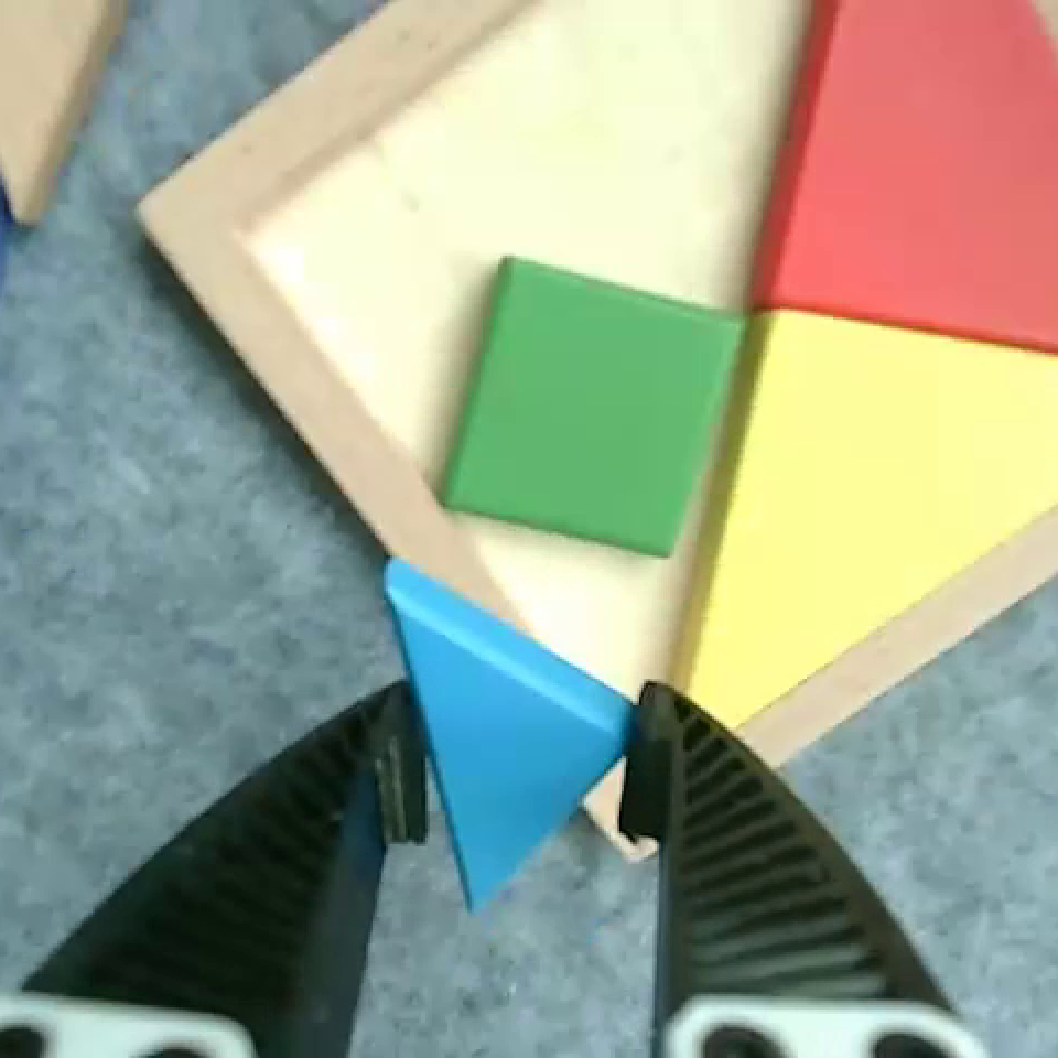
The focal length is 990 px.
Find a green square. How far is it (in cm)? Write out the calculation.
Position in the image: (591, 406)
Endpoints: (561, 534), (624, 286)
Size in pixels = √((624 - 561)² + (534 - 286)²) = 256 px
Actual size ≈ 3.5 cm
Distance from the camera = focal length · actual size / size in pixels = 990 · 3.5 / 256 = 13.5 cm
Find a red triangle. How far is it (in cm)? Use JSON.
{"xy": [966, 179], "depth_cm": 13.5}
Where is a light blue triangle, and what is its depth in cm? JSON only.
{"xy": [514, 730], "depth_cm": 11.2}
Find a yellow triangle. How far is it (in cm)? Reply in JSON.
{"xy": [900, 488], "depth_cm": 14.5}
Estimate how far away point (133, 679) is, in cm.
15.4
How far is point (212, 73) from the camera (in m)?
0.136
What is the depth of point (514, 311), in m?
0.135
